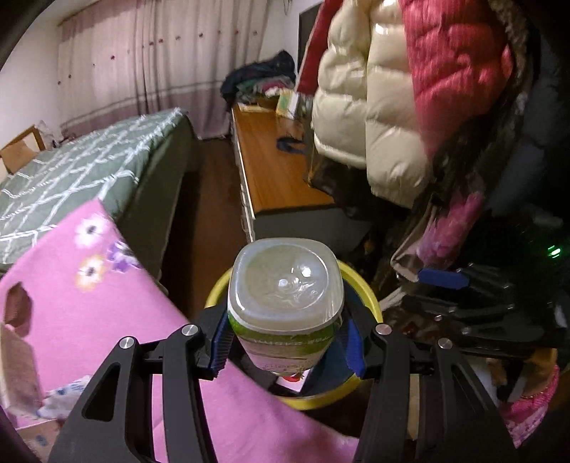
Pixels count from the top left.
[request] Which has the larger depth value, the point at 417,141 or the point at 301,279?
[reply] point at 417,141
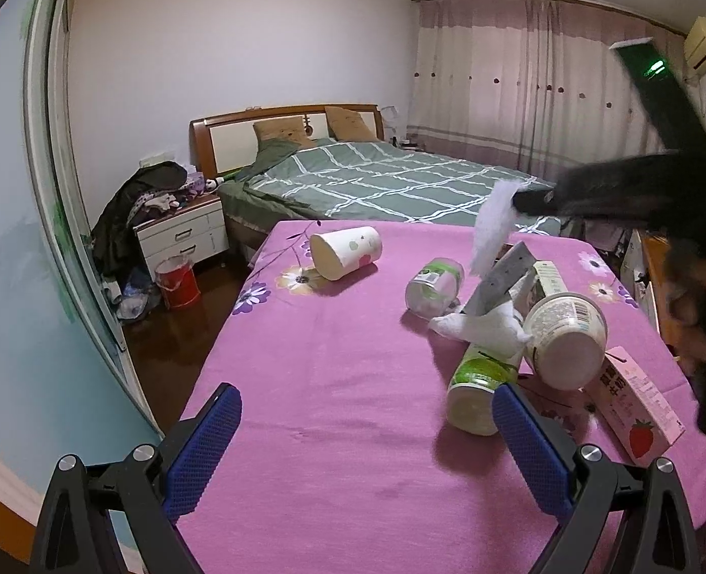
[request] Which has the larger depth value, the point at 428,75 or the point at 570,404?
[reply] point at 428,75
